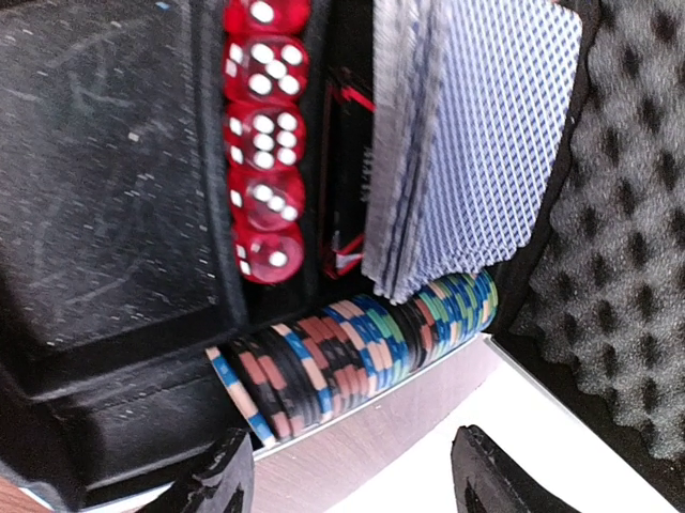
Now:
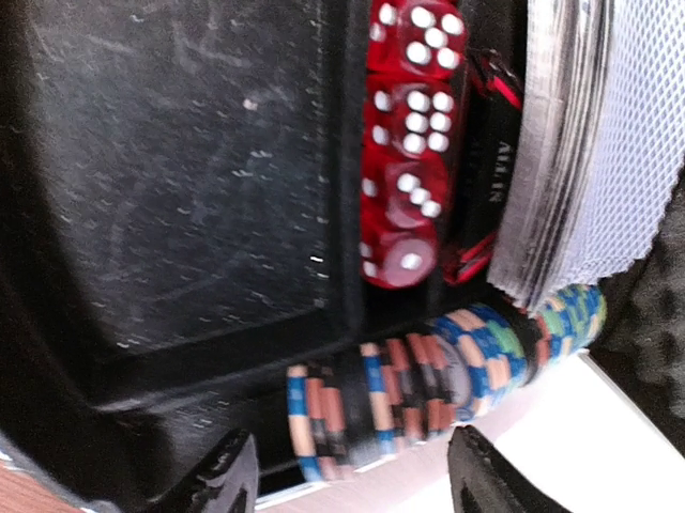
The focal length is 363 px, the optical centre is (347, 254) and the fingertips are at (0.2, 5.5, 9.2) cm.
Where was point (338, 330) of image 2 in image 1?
[226, 322]
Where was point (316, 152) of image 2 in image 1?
[192, 171]
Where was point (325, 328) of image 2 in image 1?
[216, 321]
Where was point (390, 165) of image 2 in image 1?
[247, 179]
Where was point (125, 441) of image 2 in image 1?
[59, 431]
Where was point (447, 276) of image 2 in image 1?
[329, 271]
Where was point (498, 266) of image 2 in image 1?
[368, 260]
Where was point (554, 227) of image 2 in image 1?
[401, 223]
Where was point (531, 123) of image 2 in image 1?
[380, 131]
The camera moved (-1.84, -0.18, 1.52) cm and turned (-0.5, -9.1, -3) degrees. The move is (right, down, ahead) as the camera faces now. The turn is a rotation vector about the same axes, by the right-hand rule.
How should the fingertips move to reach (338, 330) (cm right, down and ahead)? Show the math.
In image 1: (226, 322)
Lens distortion: too large to triangulate
Estimated depth ~ 9.7 cm
Right of the camera = (x - centre x) * depth / focal length = (338 - 347) * 9.7 / 363 = -0.2 cm
Down from the camera = (y - centre y) * depth / focal length = (330 - 254) * 9.7 / 363 = 2.0 cm
From the fingertips = (right, down, depth) - fingertips = (-0.2, 2.0, 9.7) - (0.2, 5.5, 9.2) = (-0.4, -3.5, 0.5) cm
Would the fingertips close on that exact spot? no
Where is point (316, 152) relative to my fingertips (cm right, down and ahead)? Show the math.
In image 1: (192, 171)
Lens distortion: too large to triangulate
Estimated depth ~ 7.8 cm
Right of the camera = (x - centre x) * depth / focal length = (316 - 347) * 7.8 / 363 = -0.7 cm
Down from the camera = (y - centre y) * depth / focal length = (152 - 254) * 7.8 / 363 = -2.2 cm
From the fingertips = (right, down, depth) - fingertips = (-0.7, -2.2, 7.8) - (0.2, 5.5, 9.2) = (-0.9, -7.7, -1.4) cm
Would the fingertips close on that exact spot? no
